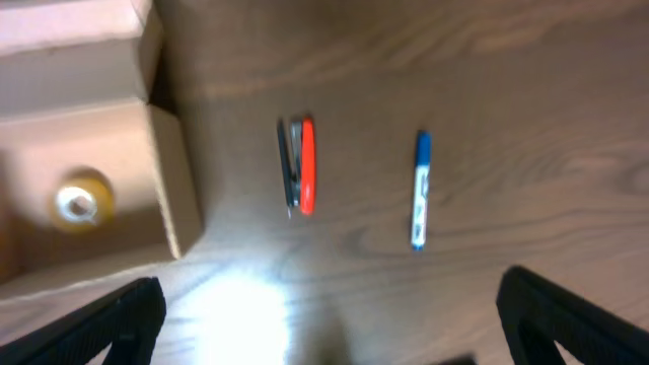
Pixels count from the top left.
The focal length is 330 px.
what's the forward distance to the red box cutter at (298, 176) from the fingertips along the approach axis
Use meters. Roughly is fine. 0.27 meters
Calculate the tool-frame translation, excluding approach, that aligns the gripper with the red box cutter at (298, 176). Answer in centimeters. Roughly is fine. left: 3 centimeters and down: 8 centimeters
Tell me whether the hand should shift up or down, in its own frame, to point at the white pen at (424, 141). down
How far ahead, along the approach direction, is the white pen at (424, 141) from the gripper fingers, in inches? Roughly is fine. 12 inches
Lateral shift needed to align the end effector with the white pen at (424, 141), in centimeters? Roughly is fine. right: 12 centimeters
